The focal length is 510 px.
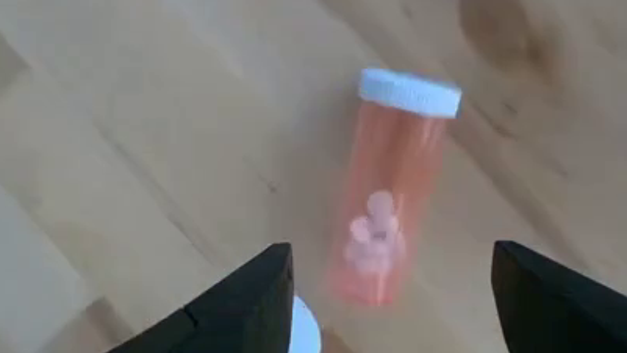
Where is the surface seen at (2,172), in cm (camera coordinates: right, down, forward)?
(-10.4, -0.1, 17.7)

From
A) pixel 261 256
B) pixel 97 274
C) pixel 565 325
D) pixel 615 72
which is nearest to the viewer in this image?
pixel 565 325

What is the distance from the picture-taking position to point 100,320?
18.1cm

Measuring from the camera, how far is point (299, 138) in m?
0.154

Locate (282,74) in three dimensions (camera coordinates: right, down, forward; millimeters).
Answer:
(-9, -30, 152)

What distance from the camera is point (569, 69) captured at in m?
0.135

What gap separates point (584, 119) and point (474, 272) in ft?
0.180

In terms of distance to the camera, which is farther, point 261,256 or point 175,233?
point 175,233

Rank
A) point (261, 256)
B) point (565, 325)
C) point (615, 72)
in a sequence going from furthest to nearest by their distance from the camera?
point (615, 72) > point (261, 256) > point (565, 325)

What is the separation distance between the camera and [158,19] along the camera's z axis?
0.156 metres

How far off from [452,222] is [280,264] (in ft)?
0.242

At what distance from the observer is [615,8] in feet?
0.426

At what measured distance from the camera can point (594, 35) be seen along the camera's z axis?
132mm

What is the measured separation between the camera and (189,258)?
169 millimetres

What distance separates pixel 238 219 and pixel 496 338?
0.292 ft

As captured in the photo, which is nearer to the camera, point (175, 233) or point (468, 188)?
point (468, 188)

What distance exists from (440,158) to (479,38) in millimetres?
36

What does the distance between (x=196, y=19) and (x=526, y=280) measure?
118 millimetres

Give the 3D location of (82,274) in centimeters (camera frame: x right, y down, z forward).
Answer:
(-7.8, 3.3, 17.9)

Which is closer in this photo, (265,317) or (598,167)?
(265,317)

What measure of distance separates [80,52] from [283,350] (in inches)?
4.66

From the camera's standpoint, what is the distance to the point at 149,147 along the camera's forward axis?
0.165 metres

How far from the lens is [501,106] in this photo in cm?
14.1
